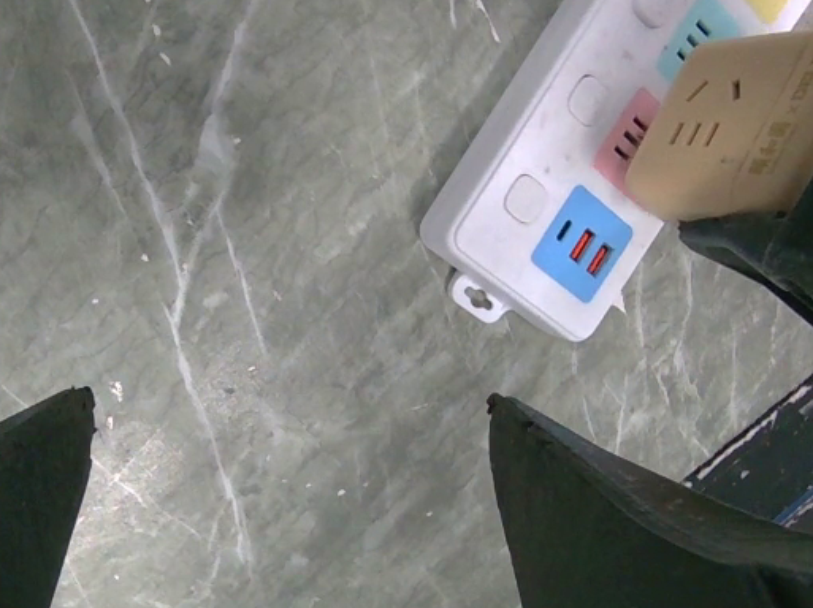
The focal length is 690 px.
**Would you need to add to the power strip at 534,225's x-coordinate to reach the centre's x?**
no

**Would you need to subtract from the plug at 796,98's x-coordinate to reach the centre's x?**
yes

**Scanning the photo from right to left, which object comes up first: the power strip at 534,225 or the plug at 796,98?**
the plug

**If pixels are streamed from the bottom row upward, does the power strip at 534,225 arrive after the plug at 796,98?**
no

